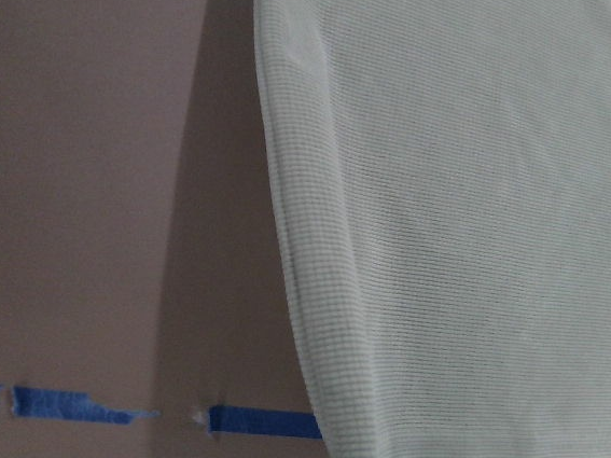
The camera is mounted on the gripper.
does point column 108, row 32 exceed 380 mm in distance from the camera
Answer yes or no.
No
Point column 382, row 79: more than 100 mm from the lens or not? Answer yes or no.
Yes
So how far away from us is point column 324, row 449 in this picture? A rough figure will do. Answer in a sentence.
The estimated depth of point column 324, row 449 from the camera is 209 mm.
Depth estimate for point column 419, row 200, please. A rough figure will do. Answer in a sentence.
The distance from the camera to point column 419, row 200 is 231 mm.
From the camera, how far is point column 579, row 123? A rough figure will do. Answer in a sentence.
The camera is separated from point column 579, row 123 by 271 mm.
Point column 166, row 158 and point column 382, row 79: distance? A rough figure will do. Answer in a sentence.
Between point column 166, row 158 and point column 382, row 79, the distance is 103 mm.
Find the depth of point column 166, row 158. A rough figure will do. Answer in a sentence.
The scene depth at point column 166, row 158 is 197 mm.
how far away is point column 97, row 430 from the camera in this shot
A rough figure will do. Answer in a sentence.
The camera's distance to point column 97, row 430 comes out to 181 mm.
